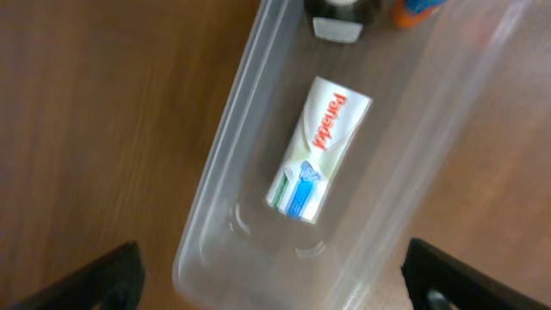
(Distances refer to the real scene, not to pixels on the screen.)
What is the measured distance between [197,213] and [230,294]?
0.087m

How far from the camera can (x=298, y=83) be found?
0.886 feet

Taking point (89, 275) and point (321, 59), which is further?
point (321, 59)

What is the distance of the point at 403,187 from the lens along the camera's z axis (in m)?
0.273

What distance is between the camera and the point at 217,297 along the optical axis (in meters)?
0.223

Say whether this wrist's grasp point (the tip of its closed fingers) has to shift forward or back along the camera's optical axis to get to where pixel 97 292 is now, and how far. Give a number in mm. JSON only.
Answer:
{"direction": "back", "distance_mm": 24}

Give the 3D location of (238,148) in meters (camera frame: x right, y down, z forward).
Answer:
(-0.030, -0.005, 0.213)

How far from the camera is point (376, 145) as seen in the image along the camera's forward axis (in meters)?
0.269

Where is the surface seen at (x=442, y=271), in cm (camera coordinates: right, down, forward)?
(4.4, 3.1, 7.4)

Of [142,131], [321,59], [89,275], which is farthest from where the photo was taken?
[142,131]

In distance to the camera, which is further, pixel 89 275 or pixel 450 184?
pixel 450 184

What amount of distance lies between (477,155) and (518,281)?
0.443 feet

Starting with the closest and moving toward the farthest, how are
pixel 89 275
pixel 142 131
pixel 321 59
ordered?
pixel 89 275 → pixel 321 59 → pixel 142 131

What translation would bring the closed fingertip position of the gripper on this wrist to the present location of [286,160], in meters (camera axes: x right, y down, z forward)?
(0.009, -0.029, 0.158)

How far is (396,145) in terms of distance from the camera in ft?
0.875

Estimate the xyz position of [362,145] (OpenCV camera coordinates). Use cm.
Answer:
(8.2, -0.9, 27.2)

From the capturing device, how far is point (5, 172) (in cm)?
34.9

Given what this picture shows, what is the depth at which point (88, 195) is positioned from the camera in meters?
0.335

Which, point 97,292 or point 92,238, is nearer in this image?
point 97,292

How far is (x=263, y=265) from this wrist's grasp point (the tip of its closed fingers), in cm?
23.5

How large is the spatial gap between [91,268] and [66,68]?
32.7 centimetres

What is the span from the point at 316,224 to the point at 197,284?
13.1 centimetres

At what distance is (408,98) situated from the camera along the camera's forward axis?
25.7 cm

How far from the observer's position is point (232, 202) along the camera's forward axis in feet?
0.994

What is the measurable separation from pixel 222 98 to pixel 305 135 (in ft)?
0.331

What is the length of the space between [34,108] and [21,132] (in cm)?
3.7

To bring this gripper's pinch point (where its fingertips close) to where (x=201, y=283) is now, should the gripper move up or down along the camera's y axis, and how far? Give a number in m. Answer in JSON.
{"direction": "down", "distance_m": 0.069}
